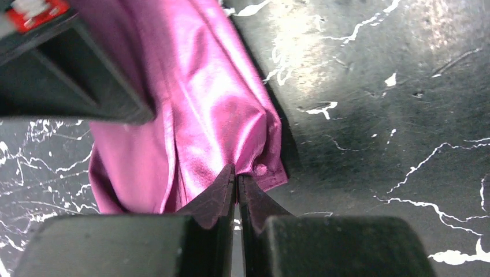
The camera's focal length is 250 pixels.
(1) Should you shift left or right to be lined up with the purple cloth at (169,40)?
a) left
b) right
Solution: a
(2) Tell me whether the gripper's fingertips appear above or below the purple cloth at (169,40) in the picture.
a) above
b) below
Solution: b
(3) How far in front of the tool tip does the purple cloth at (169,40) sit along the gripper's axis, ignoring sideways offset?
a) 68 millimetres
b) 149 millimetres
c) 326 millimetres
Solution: a
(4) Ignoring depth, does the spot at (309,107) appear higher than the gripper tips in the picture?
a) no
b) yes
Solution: b
